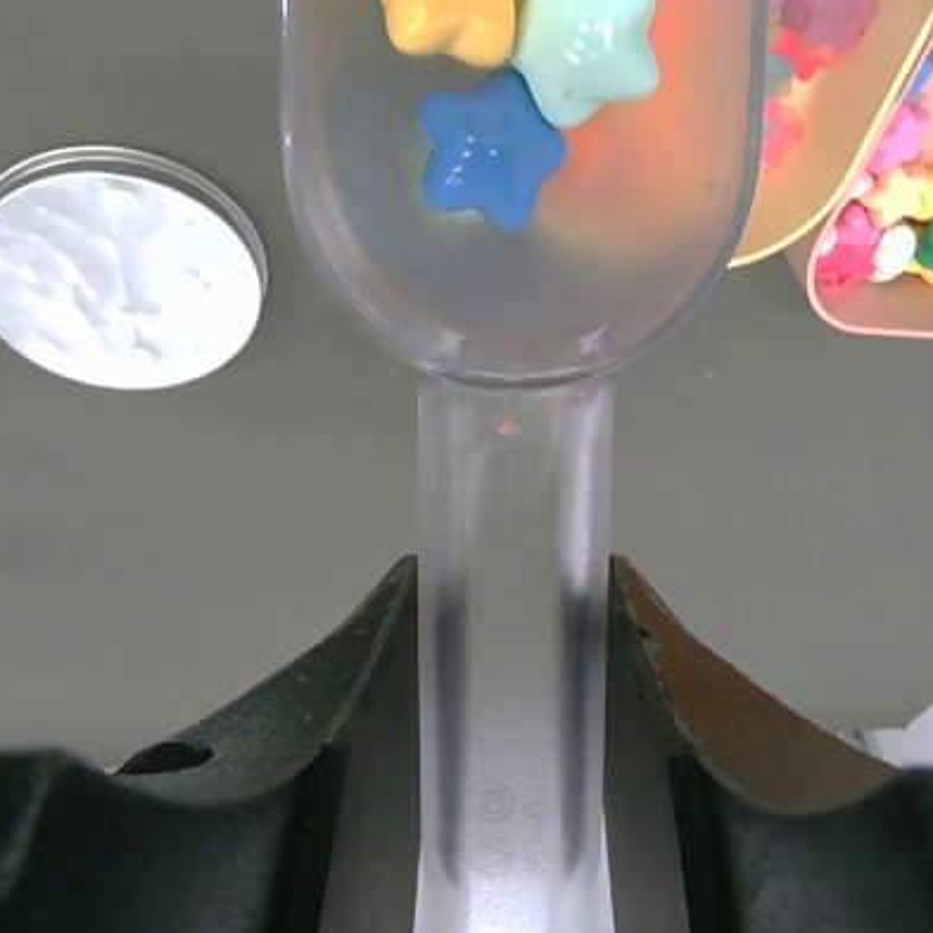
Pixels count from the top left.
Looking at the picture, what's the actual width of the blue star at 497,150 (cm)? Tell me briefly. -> I'd estimate 1.5 centimeters.
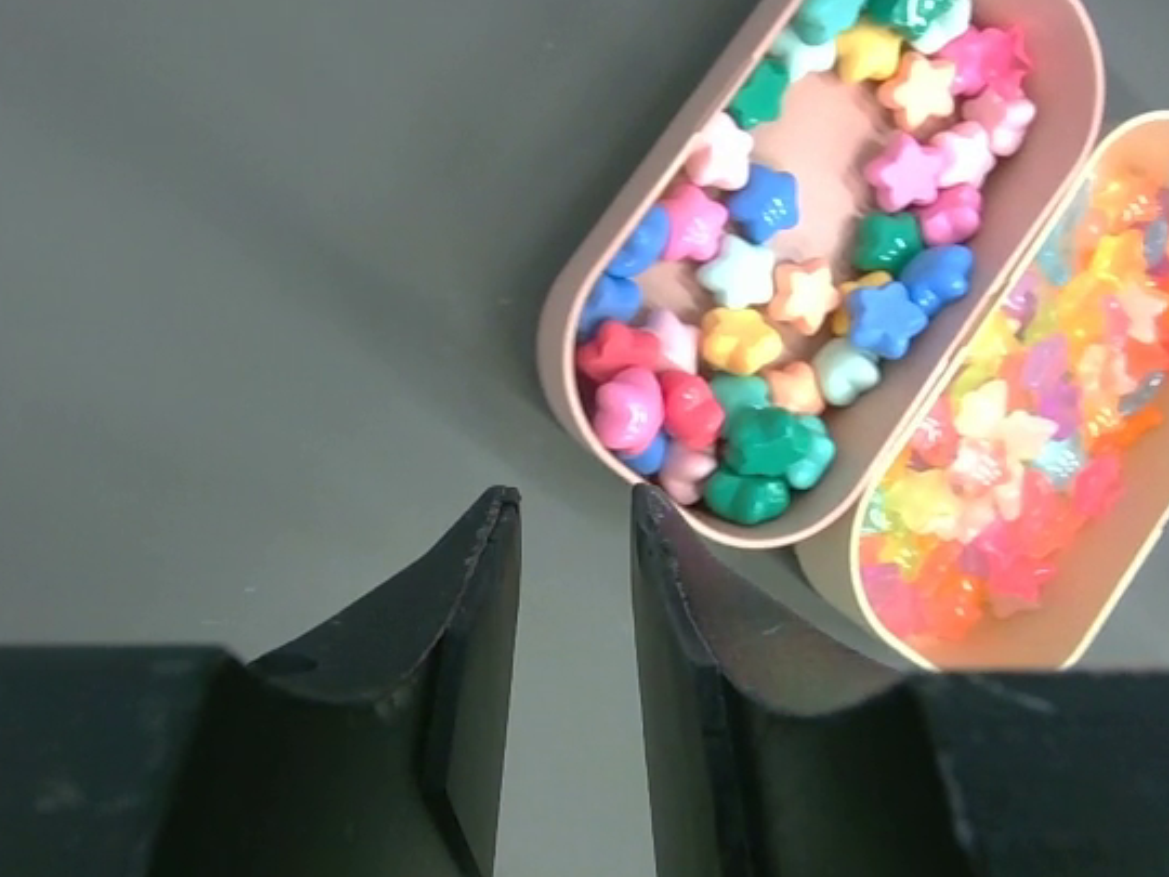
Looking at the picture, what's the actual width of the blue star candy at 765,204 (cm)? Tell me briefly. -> I'd estimate 2.0 centimeters.
